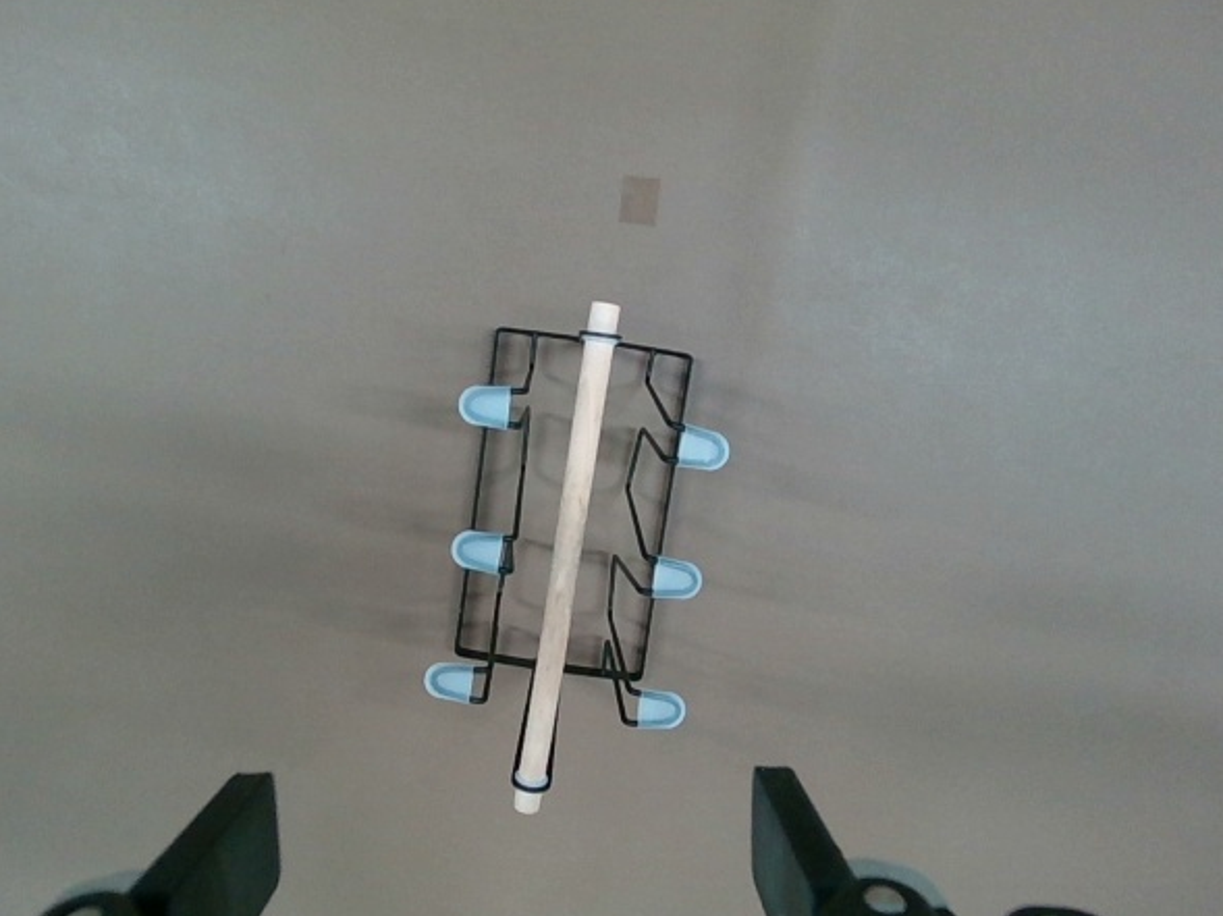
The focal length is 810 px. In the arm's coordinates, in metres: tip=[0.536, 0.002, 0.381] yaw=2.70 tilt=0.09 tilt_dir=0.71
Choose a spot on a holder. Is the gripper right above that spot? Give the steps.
Holder: pixel (567, 534)
Where the gripper would land: (565, 527)
Gap right in the image ≈ 0.001 m
Gap up in the image ≈ -0.004 m
Image right, in the arm's axes = (cos(yaw), sin(yaw)) = (cos(2.70), sin(2.70)) = (-0.904, 0.427)
Image up, in the arm's axes = (-sin(yaw), cos(yaw)) = (-0.427, -0.904)
Move = gap right × image right + gap up × image up = 0.001 × (-0.904, 0.427) + (-0.004) × (-0.427, -0.904) = (0.001, 0.004) m
Goal = tip + move = (0.536, 0.002) + (0.001, 0.004) = (0.537, 0.006) m
Distance to move = √(0.001² + 0.004²) = 0.004 m
Lined up (within 0.02 m)? 0.004 < 0.02, so yes
